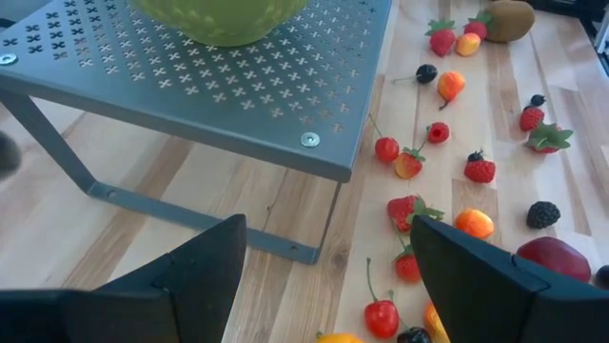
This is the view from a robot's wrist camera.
Q1. What planar nudge makes the fingers point straight at the light green colander?
(1) right by 4.8 centimeters, down by 7.2 centimeters
(2) right by 4.8 centimeters, up by 7.2 centimeters
(3) left by 4.8 centimeters, up by 7.2 centimeters
(4) left by 4.8 centimeters, down by 7.2 centimeters
A1. (3)

Q2. Seen from my wrist camera, is the strawberry at <441, 33> above or below my line, and how far?
(1) up by 9.5 centimeters
(2) down by 9.5 centimeters
A2. (1)

Q3. does the tool need to go right to center on the orange-yellow berry-sized fruit at <472, 222>
(1) Yes
(2) No
A3. (1)

Q4. In the approach direction, what's the distance between the fingertips and the strawberry at <441, 33>?
(1) 76.8 centimeters
(2) 19.7 centimeters
(3) 38.9 centimeters
A4. (3)

Q5. Give the lateral move that would center the gripper on the dark round berry at <544, 212>.
(1) left by 21.3 centimeters
(2) right by 21.3 centimeters
A5. (2)

Q6. From the wrist camera, does the strawberry at <441, 33> show up left or right of the gripper?
(1) right
(2) left
A6. (1)

